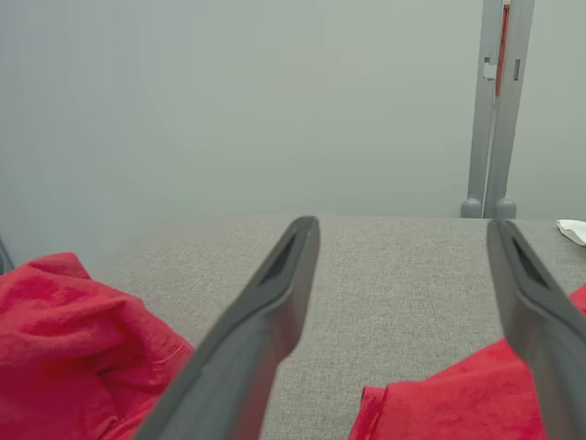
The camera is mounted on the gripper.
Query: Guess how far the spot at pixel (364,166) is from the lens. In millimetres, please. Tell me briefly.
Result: Maybe 790 mm.
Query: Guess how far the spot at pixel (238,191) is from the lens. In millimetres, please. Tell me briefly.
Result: Maybe 873 mm.
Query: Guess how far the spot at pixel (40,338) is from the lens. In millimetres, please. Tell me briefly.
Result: Maybe 226 mm.
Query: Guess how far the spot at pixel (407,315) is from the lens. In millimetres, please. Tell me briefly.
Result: Maybe 328 mm.
